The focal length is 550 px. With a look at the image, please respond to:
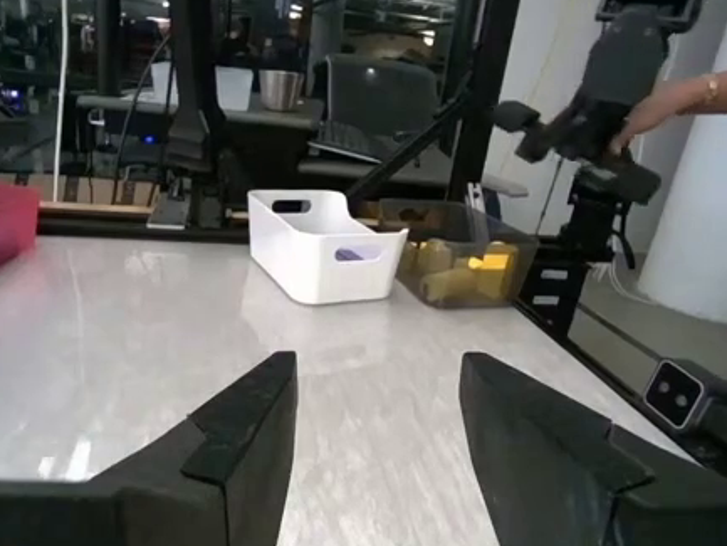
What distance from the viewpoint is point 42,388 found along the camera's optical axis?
37.7cm

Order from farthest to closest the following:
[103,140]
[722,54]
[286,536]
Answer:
[722,54], [103,140], [286,536]

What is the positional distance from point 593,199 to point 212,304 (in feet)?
2.05

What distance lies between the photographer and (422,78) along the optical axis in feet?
6.36

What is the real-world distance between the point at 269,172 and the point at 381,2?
253.2cm

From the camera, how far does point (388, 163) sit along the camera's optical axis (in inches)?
33.56

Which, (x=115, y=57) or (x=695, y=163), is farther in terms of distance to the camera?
(x=695, y=163)

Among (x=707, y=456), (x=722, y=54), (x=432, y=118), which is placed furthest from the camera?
(x=722, y=54)

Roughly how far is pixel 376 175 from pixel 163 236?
1.105ft

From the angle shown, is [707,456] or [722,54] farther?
[722,54]

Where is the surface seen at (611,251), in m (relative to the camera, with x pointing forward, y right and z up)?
(0.914, 0.399, 0.035)

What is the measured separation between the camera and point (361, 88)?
5.959ft

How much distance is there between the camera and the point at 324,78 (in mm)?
1805

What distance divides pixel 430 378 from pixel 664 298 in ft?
10.29

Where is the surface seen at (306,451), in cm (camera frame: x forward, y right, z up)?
(36.7, -4.0, -12.2)

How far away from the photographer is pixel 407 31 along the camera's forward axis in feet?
10.60

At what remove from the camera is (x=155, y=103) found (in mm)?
1058

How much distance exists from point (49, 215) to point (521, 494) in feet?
2.59

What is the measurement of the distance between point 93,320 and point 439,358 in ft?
1.07

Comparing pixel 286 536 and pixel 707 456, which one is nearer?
pixel 286 536

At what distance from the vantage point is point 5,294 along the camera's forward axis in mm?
508

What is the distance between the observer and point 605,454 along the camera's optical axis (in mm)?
66

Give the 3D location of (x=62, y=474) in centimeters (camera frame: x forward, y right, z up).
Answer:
(30.5, -17.9, -12.0)
